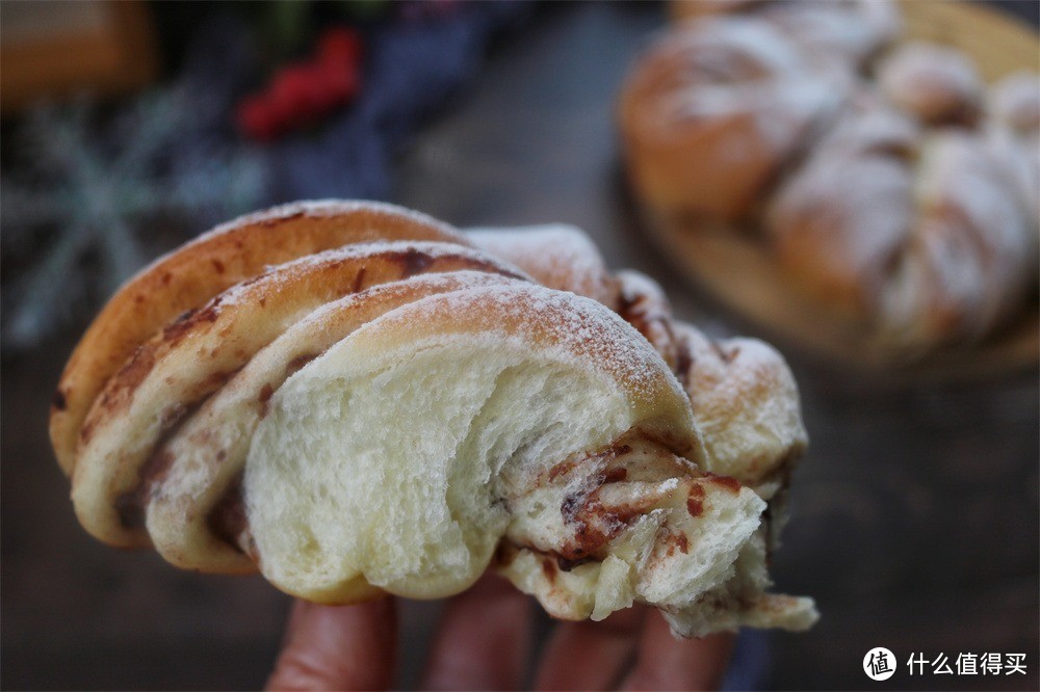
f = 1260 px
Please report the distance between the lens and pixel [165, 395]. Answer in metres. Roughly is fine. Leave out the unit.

0.19

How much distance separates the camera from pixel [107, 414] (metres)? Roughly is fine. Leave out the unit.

0.20

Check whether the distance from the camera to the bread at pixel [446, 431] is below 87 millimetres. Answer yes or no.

no

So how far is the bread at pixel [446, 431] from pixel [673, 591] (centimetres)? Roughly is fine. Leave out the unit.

4

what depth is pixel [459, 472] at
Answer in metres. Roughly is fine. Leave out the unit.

0.20

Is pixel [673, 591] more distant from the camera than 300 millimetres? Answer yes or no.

no

